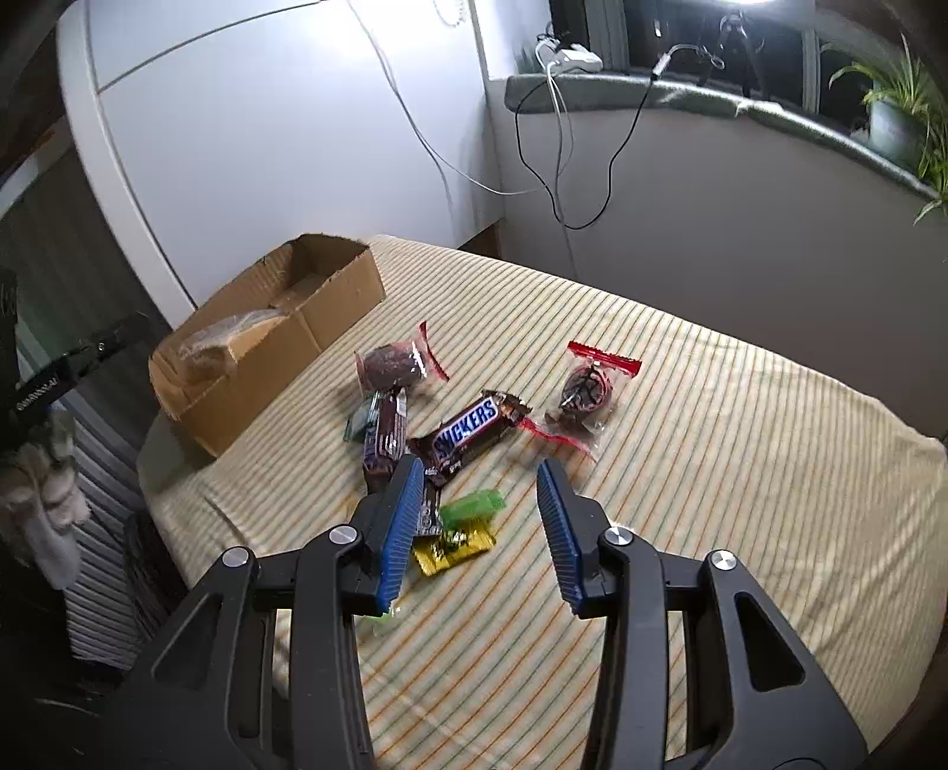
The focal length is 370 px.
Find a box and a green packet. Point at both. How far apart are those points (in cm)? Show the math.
Box: at (307, 279), depth ≈ 43.6 cm
Green packet: at (481, 503), depth ≈ 20.3 cm
Difference across the image ≈ 30.4 cm
Depth difference = 43.6 - 20.3 = 23.3 cm
Straight-line distance = √(difference across the image² + depth difference²) = √(30.4² + 23.3²) = 38.3 cm
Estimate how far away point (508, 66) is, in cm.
54.4
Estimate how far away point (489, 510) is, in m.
0.198
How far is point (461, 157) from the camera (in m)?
0.594
